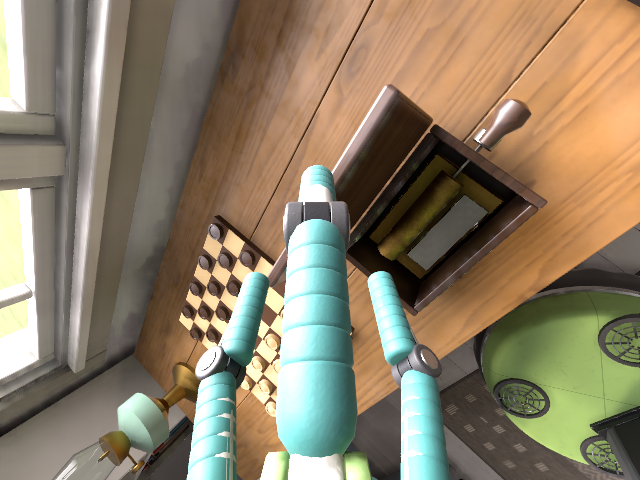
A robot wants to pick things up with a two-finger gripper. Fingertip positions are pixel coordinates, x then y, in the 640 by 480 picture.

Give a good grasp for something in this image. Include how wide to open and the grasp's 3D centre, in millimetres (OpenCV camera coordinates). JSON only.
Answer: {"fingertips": [[476, 112], [523, 141]], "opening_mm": 44, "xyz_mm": [150, -94, 227]}

